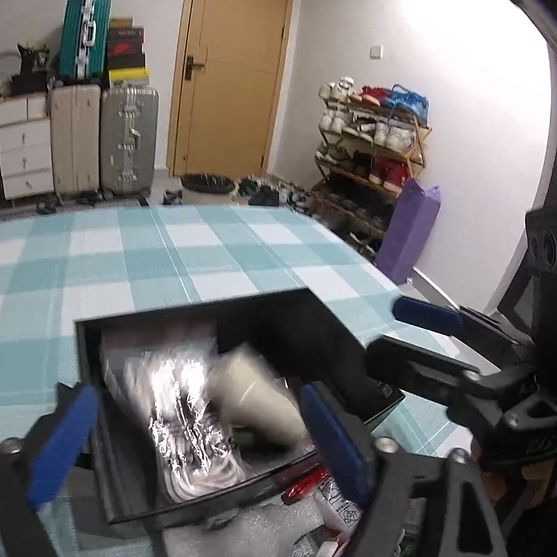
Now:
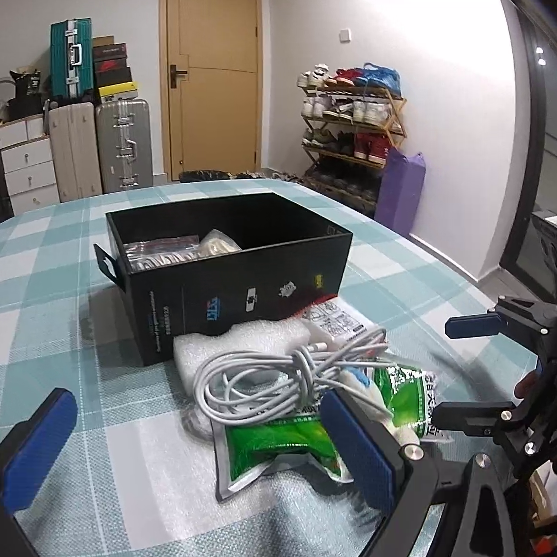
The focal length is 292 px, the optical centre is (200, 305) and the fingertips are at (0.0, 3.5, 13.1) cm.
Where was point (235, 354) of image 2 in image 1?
out of view
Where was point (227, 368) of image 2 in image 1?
out of view
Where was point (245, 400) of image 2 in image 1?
out of view
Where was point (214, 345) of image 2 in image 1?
[211, 545]
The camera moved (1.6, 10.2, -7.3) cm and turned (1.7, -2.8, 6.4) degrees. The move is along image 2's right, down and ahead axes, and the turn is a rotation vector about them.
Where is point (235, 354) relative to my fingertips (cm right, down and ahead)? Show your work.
Match in image 1: out of view, so can't triangulate
Estimated depth ≈ 16.3 cm
Right of the camera = (x - centre x) · depth / focal length = (235 - 200) · 16.3 / 292 = 2.0 cm
Down from the camera = (y - centre y) · depth / focal length = (354 - 305) · 16.3 / 292 = 2.7 cm
Offset = (right, down, depth) - fingertips = (2.0, 2.7, 16.3) - (0.0, 3.5, 13.1) = (2.0, -0.8, 3.2) cm
Between the fingers? no
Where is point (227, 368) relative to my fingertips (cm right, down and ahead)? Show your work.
Match in image 1: out of view, so can't triangulate
Estimated depth ≈ 15.8 cm
Right of the camera = (x - centre x) · depth / focal length = (227 - 200) · 15.8 / 292 = 1.5 cm
Down from the camera = (y - centre y) · depth / focal length = (368 - 305) · 15.8 / 292 = 3.4 cm
Offset = (right, down, depth) - fingertips = (1.5, 3.4, 15.8) - (0.0, 3.5, 13.1) = (1.5, -0.1, 2.7) cm
Between the fingers? no
